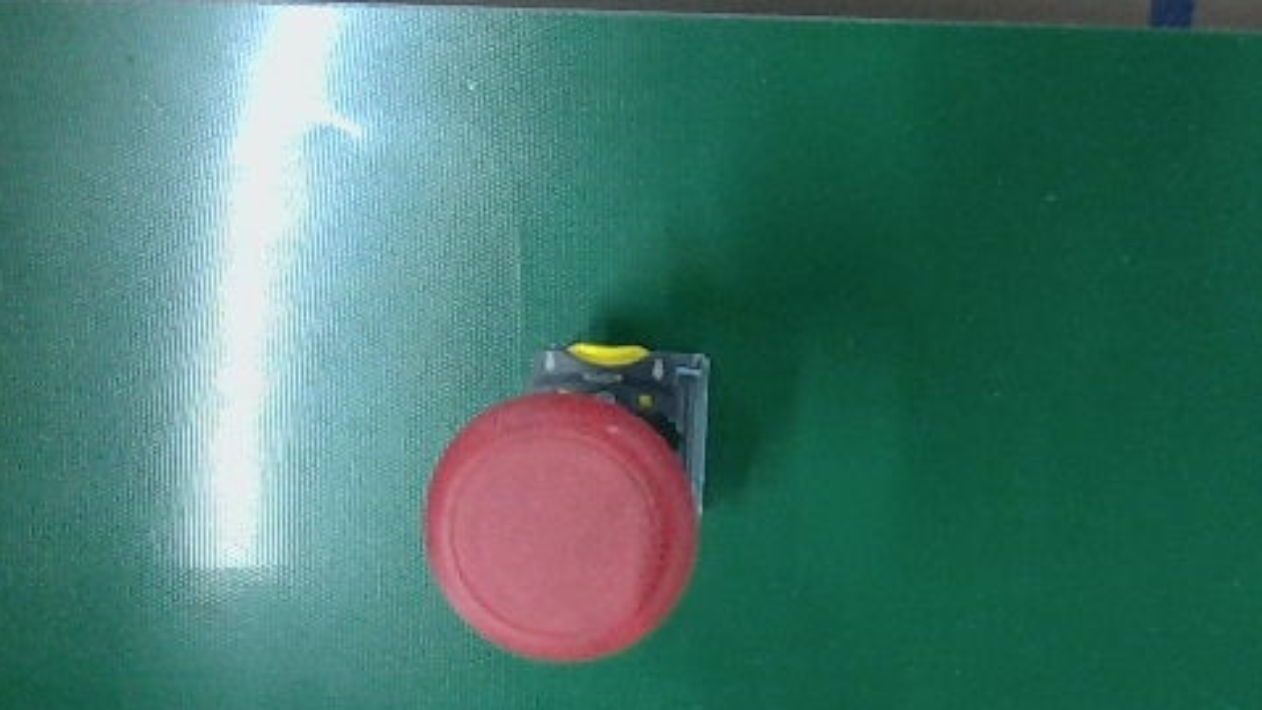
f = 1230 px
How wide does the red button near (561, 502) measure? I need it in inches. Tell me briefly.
The red button near (561, 502): about 1.6 inches.

